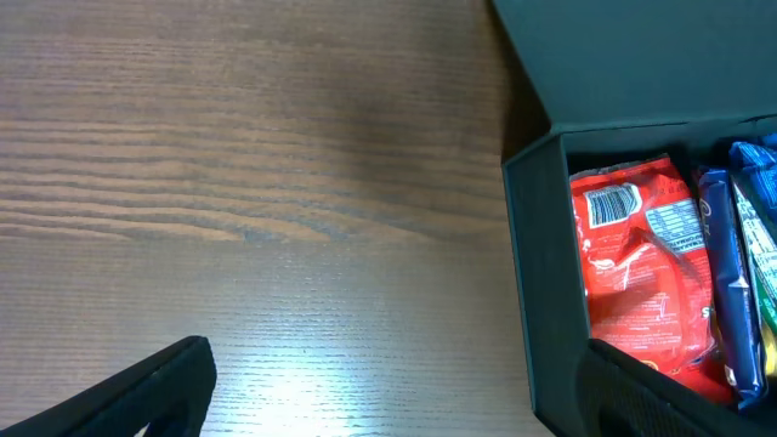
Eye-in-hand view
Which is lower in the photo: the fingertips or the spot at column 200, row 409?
the spot at column 200, row 409

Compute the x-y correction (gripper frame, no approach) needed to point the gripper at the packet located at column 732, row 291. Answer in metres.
right by 0.193, down by 0.061

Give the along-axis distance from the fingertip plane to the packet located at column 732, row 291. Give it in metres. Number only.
0.110

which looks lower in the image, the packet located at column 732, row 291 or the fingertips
the fingertips

